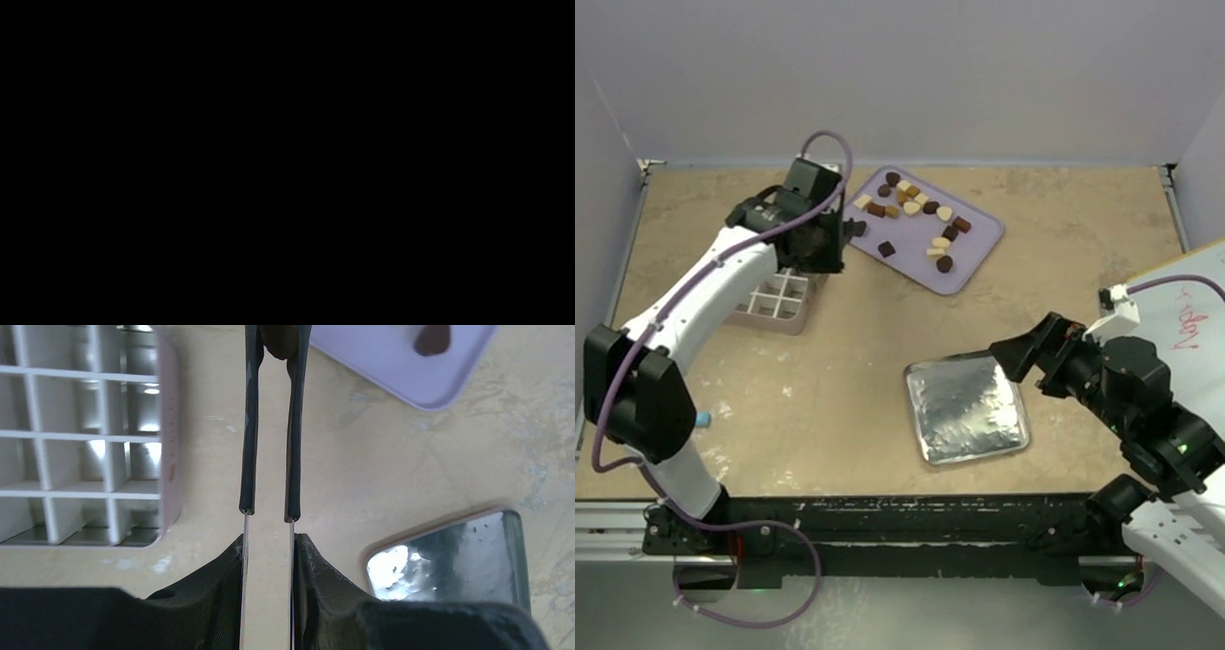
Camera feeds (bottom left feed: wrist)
Q: In a straight line, how far is the tray seen at (401, 365) from the fingertips? [cm] Leave out the unit.
A: 23.2
